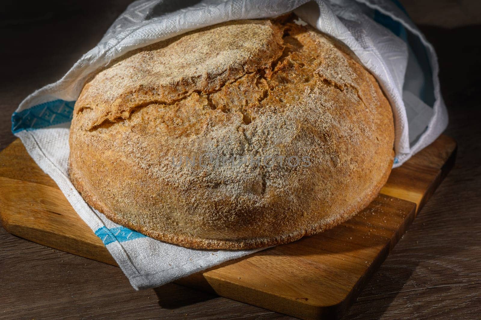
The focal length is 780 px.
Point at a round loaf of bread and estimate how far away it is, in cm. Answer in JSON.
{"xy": [232, 136], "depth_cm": 57.6}
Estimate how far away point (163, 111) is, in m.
0.598
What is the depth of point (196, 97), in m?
0.599
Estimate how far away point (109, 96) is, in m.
0.618
